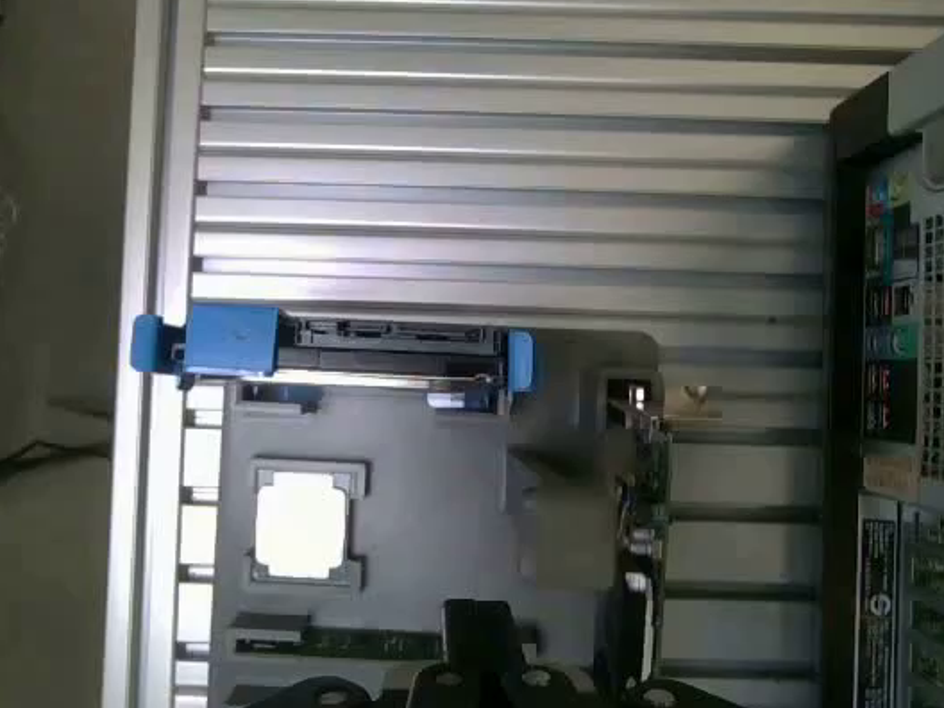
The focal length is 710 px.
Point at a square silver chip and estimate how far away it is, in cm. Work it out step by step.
Location: (299, 522)
Opposite edges: (307, 579), (310, 459)
Size in pixels = √((310 − 307)² + (579 − 459)²) = 120 px
True size ≈ 5.7 cm
Distance from the camera = focal length × true size ÷ size in pixels = 710 × 5.7 ÷ 120 = 33.7 cm
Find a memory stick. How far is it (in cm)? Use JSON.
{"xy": [369, 640], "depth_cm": 33.8}
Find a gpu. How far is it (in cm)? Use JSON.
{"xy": [646, 512], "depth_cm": 28.7}
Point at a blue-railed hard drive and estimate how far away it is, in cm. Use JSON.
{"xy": [360, 345], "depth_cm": 20.8}
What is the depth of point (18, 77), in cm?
123.5
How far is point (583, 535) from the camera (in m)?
0.213
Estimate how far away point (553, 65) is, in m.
0.365
